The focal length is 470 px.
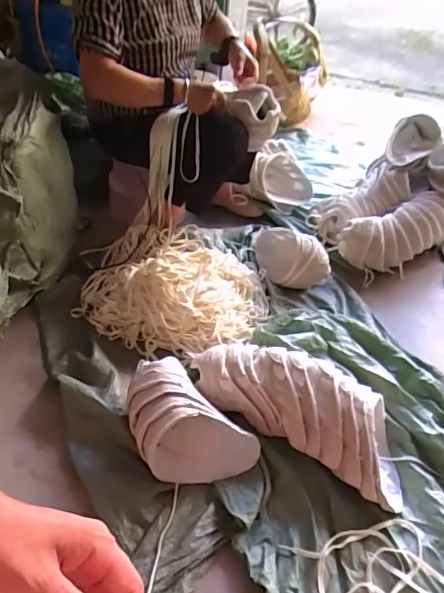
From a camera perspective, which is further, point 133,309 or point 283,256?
point 283,256

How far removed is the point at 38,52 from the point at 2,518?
177.0 cm

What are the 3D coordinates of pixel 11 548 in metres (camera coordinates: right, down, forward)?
(-0.131, 0.156, 0.290)

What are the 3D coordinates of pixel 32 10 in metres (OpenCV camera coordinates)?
(-0.650, -0.978, 1.597)

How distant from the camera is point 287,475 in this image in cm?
88.6

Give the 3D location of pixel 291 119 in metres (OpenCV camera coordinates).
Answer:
(0.279, -0.713, 1.885)

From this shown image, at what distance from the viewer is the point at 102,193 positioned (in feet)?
4.809

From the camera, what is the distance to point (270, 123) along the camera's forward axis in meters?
1.178

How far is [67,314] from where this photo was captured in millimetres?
1165

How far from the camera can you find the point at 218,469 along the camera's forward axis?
90.6cm

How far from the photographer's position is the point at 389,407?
98.9cm

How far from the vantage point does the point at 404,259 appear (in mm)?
1383

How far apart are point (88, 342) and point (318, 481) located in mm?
587

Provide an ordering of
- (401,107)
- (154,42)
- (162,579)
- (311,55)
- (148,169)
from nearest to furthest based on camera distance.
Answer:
(162,579) < (154,42) < (148,169) < (311,55) < (401,107)

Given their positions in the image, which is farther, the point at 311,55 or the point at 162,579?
the point at 311,55

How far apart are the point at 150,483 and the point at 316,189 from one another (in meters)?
1.243

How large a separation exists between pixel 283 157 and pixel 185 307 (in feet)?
2.300

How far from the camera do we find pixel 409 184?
1476 millimetres

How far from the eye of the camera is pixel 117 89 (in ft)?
3.370

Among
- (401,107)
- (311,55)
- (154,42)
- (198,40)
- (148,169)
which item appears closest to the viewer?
(154,42)

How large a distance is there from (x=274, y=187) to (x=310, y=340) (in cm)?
67.5

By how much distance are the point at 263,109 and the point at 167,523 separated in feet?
3.097

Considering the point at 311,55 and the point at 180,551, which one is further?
the point at 311,55
